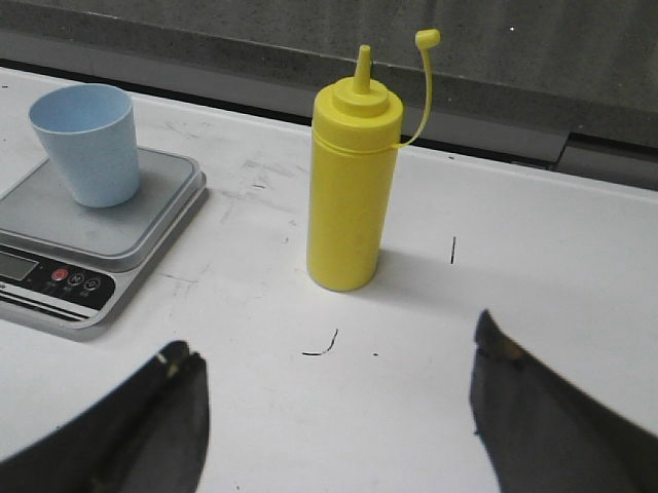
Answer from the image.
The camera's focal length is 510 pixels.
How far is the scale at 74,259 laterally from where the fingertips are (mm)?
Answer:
left: 207 millimetres
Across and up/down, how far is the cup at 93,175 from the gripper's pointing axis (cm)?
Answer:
left: 19 centimetres; down: 3 centimetres
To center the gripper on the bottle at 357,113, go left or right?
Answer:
right
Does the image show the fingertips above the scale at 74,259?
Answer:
no
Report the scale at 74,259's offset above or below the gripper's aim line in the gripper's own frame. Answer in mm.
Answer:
down: 92 millimetres
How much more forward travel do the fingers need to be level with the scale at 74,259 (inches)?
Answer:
about 11 inches
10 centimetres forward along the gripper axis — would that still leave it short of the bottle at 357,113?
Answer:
yes
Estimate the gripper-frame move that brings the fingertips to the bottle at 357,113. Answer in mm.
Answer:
right: 15 millimetres; up: 29 millimetres; forward: 237 millimetres
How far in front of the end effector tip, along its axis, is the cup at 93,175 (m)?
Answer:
about 0.30 metres
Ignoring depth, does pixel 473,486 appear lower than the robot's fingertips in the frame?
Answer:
yes
